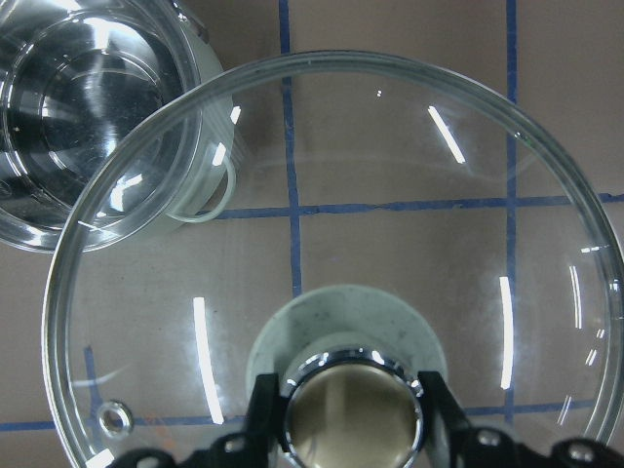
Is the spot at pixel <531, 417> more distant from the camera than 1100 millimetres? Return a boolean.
False
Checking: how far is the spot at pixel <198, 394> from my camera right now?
518 millimetres.
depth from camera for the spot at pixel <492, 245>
494 millimetres.
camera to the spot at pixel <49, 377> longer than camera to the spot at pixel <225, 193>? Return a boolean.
False
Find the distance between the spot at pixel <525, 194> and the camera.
487 millimetres.
